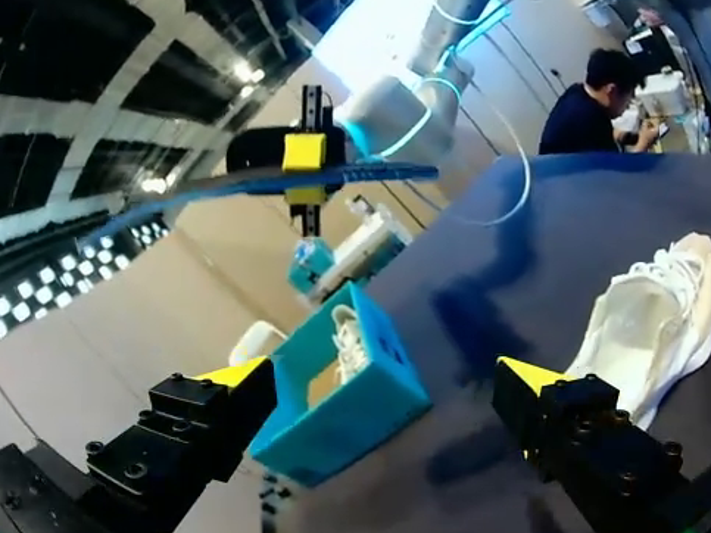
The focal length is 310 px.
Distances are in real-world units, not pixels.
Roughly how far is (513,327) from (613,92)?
3.130ft

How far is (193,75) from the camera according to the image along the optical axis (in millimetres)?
3994

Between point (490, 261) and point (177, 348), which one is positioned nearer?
point (490, 261)

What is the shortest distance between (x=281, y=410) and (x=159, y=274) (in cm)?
220.2

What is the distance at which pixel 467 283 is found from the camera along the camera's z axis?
2.074 ft

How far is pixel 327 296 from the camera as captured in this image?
2064mm

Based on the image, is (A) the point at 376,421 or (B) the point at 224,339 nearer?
(A) the point at 376,421

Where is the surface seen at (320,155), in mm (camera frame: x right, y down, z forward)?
(-22, -65, 176)

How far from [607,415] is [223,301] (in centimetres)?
288.4

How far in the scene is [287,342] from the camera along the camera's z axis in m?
0.79

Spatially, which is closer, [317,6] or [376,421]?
[376,421]

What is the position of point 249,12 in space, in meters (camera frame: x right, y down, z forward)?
(-1.846, -3.993, 3.549)

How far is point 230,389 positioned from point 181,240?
3.01 m

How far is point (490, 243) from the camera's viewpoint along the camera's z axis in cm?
67.0

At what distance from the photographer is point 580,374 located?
8.78 inches

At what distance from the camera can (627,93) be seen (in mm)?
635

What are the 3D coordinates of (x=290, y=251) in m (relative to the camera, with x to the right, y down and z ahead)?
(-0.538, -0.123, 2.544)

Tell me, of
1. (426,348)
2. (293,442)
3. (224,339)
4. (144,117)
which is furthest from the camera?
(144,117)

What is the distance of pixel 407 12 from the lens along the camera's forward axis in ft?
4.06

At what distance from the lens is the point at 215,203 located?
2.44 m

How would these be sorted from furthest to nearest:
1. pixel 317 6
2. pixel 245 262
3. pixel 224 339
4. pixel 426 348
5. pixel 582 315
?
1. pixel 317 6
2. pixel 245 262
3. pixel 224 339
4. pixel 426 348
5. pixel 582 315

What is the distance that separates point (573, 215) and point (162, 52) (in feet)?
16.41

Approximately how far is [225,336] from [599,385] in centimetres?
270.1
